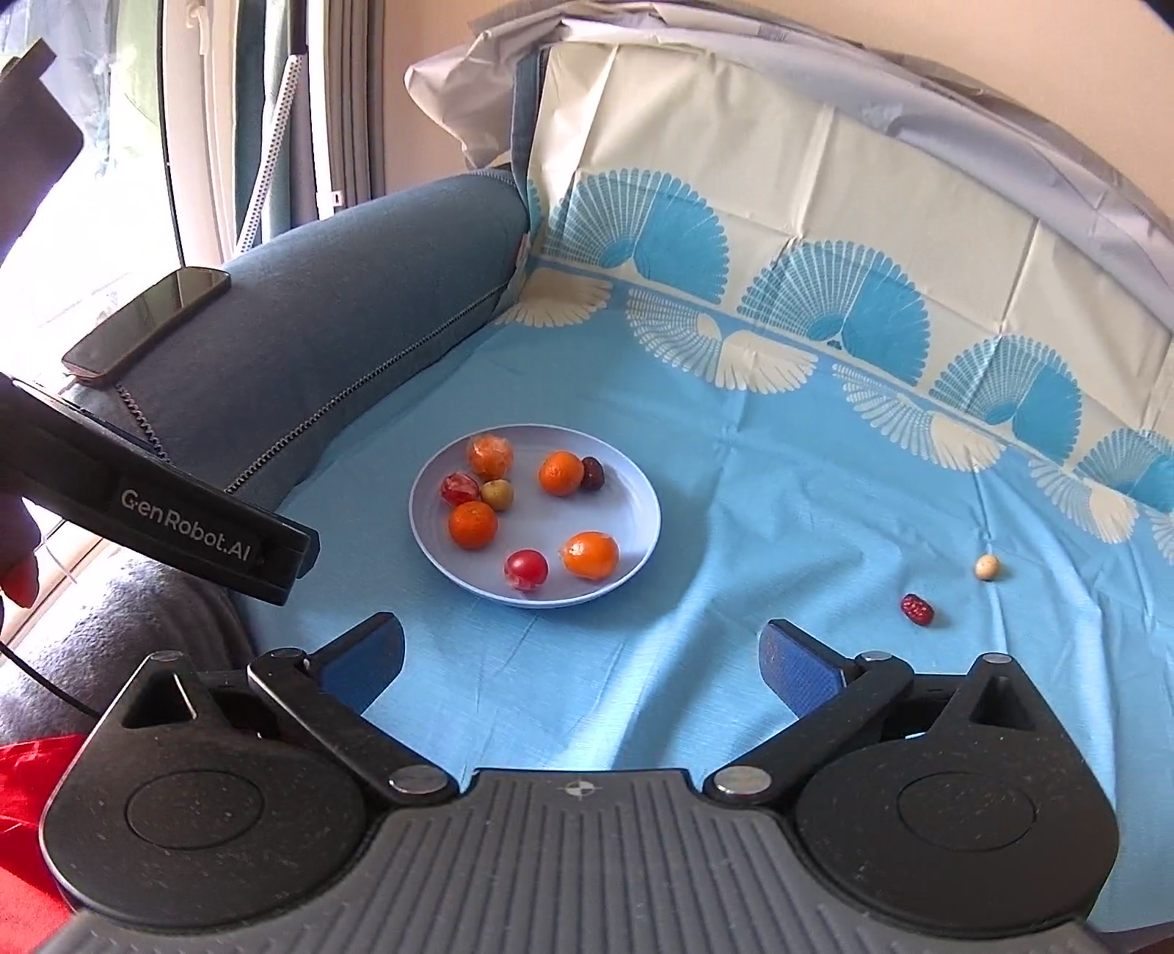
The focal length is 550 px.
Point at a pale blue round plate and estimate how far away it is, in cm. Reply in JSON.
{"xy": [639, 547], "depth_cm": 41.8}
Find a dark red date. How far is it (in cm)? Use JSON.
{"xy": [916, 610], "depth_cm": 39.6}
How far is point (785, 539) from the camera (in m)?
0.462
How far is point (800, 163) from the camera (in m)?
0.582
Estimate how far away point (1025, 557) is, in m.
0.463
